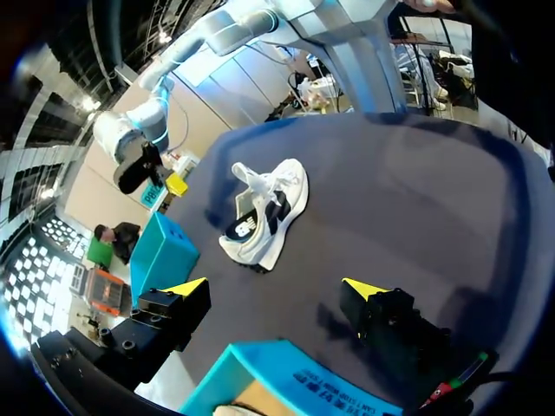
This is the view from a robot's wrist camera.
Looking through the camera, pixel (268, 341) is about 0.30 metres away.
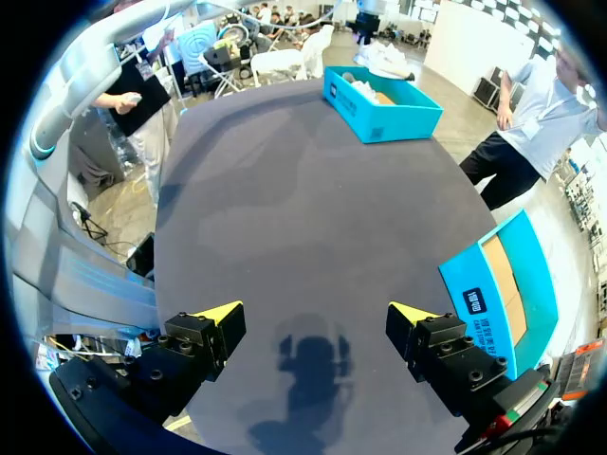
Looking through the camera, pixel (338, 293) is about 0.37 metres away.
